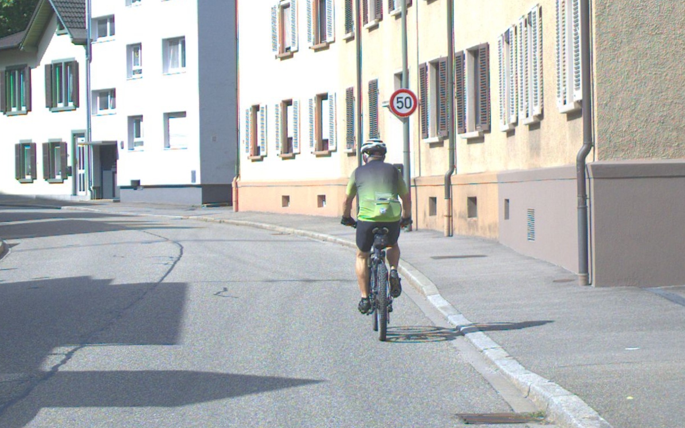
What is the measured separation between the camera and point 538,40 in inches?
1147

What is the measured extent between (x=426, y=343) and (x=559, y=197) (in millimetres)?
10004

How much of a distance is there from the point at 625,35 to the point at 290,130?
1416 inches

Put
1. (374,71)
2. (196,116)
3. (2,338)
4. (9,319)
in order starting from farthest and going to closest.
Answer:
(196,116) → (374,71) → (9,319) → (2,338)

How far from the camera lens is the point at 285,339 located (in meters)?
17.4

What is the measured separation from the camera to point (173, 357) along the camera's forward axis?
15699 millimetres

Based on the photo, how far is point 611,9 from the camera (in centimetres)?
2219

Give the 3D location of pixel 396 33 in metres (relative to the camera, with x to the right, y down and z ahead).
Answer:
(1.25, -4.11, 45.08)

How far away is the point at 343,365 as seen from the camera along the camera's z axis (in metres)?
15.2

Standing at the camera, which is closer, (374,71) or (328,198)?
(374,71)

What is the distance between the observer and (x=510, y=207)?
33.8 meters

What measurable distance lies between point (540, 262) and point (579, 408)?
15147 mm

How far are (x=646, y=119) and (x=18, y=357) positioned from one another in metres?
8.91

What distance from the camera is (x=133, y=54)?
255ft

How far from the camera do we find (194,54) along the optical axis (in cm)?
7400

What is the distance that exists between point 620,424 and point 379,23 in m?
37.2

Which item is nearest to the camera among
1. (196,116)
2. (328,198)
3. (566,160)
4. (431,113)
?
(566,160)

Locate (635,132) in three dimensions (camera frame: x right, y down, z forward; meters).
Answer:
(3.29, -0.91, 22.14)

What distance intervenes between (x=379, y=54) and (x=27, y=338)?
30079mm

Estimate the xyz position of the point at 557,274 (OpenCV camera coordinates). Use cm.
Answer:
(262, 73, 2398)

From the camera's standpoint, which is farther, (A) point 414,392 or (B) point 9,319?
(B) point 9,319

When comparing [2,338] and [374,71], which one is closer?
[2,338]

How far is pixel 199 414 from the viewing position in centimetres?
1216
